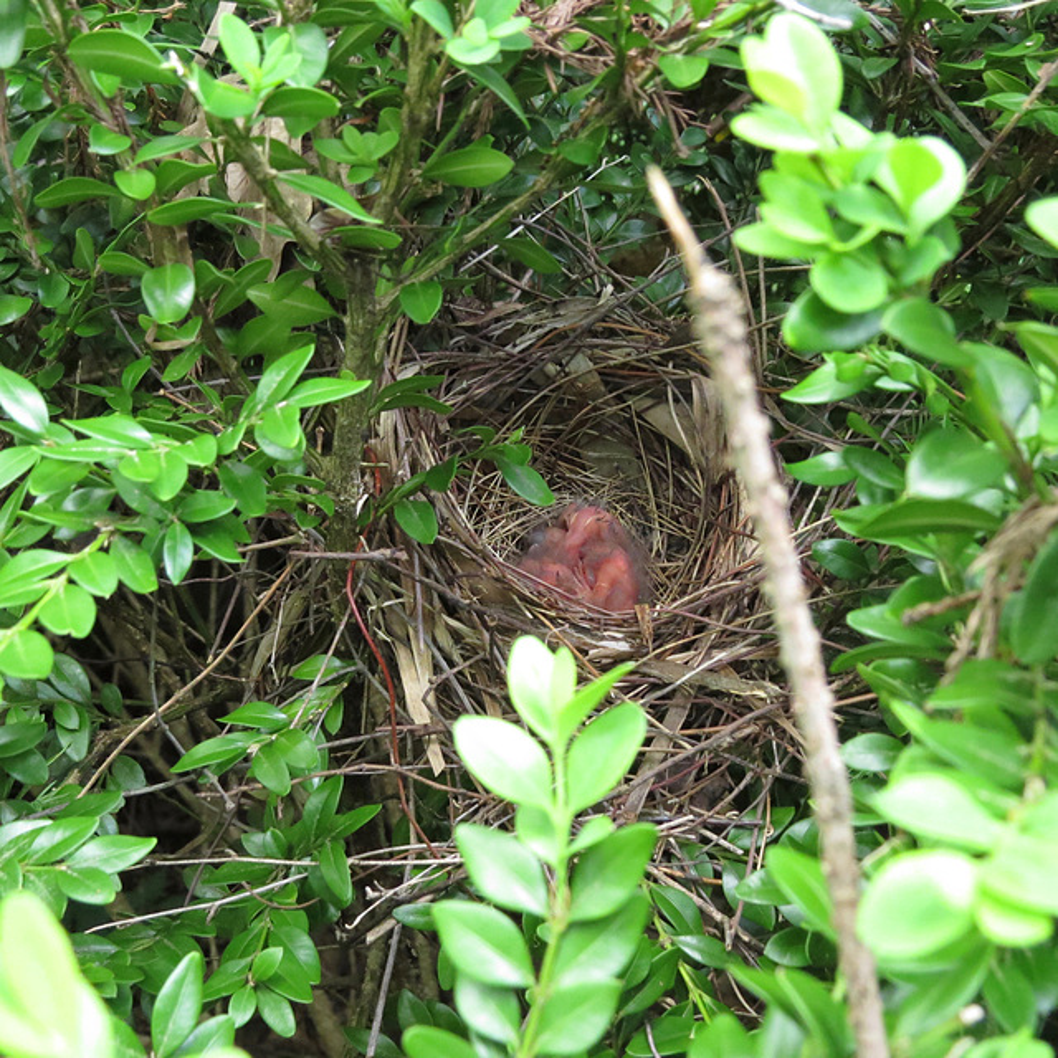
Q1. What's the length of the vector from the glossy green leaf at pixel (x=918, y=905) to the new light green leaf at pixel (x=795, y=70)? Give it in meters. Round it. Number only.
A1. 0.14

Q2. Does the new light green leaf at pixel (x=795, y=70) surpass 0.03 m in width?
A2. no

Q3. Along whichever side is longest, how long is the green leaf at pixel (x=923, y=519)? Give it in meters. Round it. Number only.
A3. 0.03

